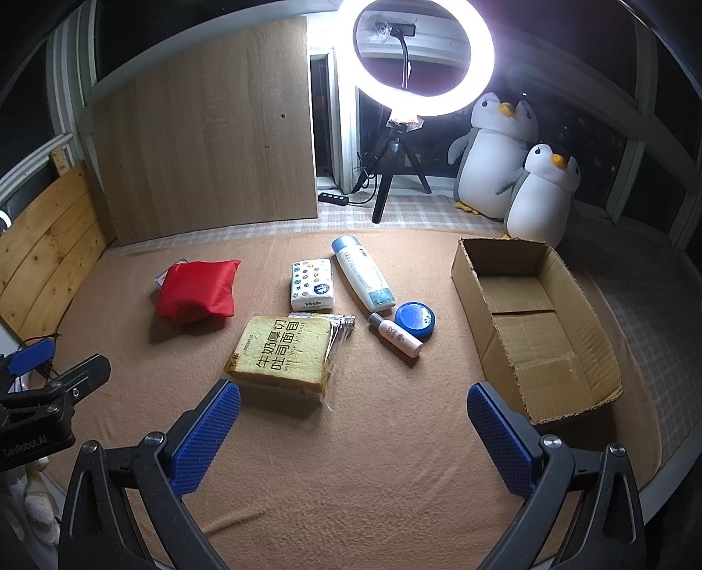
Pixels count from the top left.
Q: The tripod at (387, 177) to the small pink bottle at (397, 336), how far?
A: 308 millimeters
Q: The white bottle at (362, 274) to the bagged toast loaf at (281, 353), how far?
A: 149 millimeters
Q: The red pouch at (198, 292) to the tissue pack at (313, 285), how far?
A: 157 millimeters
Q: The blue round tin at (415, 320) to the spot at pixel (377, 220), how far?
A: 240 millimeters
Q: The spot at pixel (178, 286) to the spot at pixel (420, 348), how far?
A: 323 millimeters
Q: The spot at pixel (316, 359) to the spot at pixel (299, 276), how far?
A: 133 millimeters
